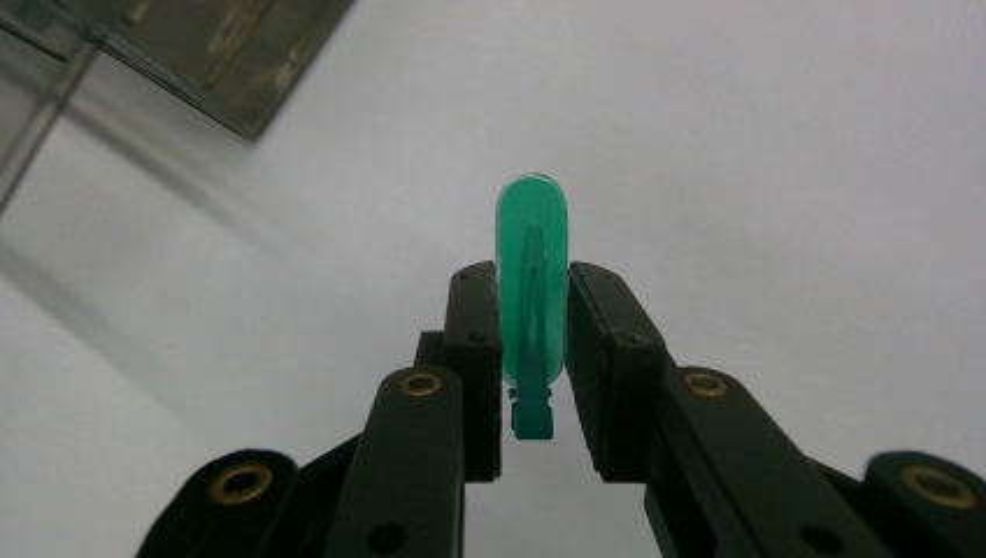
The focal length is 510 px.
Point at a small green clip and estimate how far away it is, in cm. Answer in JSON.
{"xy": [531, 280], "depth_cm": 9.5}
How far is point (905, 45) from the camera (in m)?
0.18
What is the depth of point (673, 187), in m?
0.18
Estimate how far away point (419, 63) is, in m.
0.20
